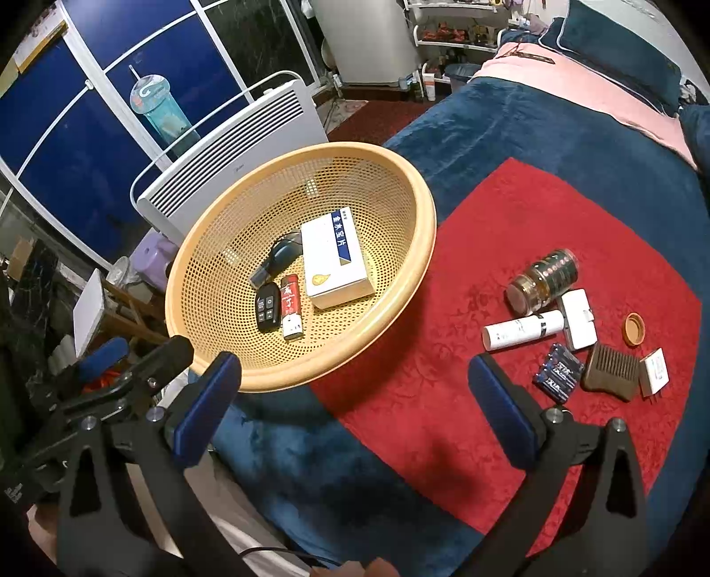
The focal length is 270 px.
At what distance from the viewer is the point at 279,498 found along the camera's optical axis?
8.24 inches

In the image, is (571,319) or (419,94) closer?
(571,319)

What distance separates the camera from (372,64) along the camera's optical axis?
123.7cm

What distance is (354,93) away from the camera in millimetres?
1537

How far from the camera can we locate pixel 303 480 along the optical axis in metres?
0.211

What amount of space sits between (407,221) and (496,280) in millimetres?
119

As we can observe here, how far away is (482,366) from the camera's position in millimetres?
97

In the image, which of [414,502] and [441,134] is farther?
[441,134]

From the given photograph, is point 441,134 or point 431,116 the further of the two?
point 431,116

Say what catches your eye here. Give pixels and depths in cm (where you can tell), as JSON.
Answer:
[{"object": "pink sheet", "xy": [590, 76]}, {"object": "jar", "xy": [544, 280], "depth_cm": 21.5}, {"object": "orange mesh basket", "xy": [400, 293]}, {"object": "blue blanket", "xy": [533, 133], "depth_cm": 37.0}, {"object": "dark tube", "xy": [278, 260], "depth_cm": 32.6}, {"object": "wooden comb", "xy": [610, 372]}]

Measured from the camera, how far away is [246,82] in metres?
1.249

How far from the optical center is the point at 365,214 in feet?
0.998

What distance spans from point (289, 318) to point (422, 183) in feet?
0.619

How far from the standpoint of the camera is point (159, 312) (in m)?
1.087

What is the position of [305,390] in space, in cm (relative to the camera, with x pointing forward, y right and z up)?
(25.1, -4.4, -10.6)

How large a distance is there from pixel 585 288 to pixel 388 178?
0.262m

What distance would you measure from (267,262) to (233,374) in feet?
0.788

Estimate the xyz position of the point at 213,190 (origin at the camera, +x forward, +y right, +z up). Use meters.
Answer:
(0.857, -0.493, 0.332)
